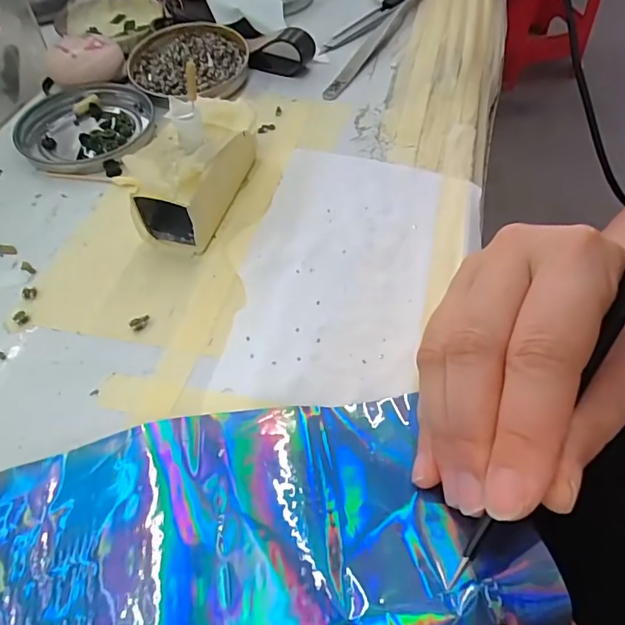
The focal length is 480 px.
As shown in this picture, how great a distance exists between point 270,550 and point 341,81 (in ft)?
0.938

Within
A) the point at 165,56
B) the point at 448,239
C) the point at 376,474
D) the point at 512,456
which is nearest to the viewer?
the point at 512,456

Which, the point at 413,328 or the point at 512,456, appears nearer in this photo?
the point at 512,456

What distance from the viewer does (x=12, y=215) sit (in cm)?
25.4

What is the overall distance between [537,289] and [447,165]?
145mm

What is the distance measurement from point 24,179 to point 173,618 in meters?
0.244

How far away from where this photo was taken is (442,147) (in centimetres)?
27.9

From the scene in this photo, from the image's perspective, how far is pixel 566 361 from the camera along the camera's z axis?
0.128 metres

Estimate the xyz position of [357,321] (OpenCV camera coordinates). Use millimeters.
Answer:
(20, 4, 209)

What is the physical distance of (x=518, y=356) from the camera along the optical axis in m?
0.134

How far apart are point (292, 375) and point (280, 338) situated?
0.061 feet

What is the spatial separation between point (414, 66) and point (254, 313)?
0.225 meters

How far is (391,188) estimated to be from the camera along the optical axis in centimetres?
26.0

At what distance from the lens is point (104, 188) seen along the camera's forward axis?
26.4 cm

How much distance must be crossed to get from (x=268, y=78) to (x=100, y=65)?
0.109 meters

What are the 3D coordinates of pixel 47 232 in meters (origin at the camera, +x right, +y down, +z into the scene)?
(-0.137, -0.041, 0.247)

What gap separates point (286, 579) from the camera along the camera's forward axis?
135mm

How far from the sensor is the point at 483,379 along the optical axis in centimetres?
14.0

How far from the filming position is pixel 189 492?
151 mm

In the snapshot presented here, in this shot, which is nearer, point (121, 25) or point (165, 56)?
point (165, 56)

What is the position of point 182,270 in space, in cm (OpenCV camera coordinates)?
(-6.3, -2.0, 23.1)

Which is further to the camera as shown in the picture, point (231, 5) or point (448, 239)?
point (231, 5)

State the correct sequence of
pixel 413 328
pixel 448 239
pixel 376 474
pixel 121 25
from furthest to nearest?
pixel 121 25 > pixel 448 239 > pixel 413 328 > pixel 376 474
